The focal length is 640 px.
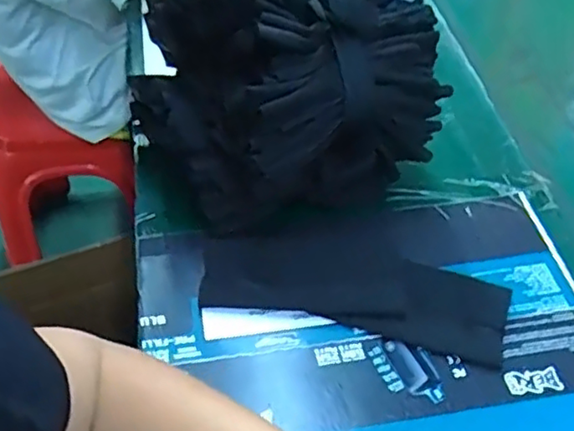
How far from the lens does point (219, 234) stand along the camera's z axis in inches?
22.54

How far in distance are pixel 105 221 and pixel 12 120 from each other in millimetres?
390

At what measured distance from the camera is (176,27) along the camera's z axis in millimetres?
543

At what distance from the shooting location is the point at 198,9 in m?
0.503

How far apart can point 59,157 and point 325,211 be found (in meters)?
0.656

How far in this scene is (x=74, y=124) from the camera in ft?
3.344

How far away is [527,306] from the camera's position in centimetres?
53.3

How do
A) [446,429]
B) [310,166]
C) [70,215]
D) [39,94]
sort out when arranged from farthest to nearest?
[70,215] > [39,94] > [310,166] > [446,429]

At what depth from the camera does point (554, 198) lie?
2.025 ft

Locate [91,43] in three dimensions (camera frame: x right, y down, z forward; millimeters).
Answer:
(-302, -264, 984)

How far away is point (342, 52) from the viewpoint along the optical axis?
0.489 metres

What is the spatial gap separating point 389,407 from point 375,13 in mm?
305

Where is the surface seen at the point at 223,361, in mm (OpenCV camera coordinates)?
(-50, 116, 499)

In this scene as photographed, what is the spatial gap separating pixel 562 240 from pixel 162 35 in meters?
0.408

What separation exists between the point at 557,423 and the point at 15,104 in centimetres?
94.7

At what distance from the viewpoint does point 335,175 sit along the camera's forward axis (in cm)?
55.4

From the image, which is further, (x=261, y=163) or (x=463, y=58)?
(x=463, y=58)

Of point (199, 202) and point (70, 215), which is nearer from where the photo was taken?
point (199, 202)

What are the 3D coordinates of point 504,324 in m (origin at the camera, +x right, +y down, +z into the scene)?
(0.179, 0.089, 0.523)

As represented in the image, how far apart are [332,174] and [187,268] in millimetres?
150

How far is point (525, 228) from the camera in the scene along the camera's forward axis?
0.587 metres

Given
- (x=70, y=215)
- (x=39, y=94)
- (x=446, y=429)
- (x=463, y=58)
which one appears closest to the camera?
(x=446, y=429)

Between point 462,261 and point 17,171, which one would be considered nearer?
point 462,261
